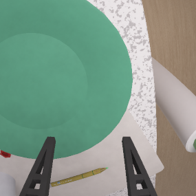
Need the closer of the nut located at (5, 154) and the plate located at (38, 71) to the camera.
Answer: The plate is nearer the lens.
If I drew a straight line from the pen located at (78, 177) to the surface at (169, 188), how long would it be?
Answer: Straight line: 237.2 centimeters.
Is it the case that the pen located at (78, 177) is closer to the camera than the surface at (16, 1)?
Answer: No
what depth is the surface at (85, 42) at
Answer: Its depth is about 16.9 centimeters.
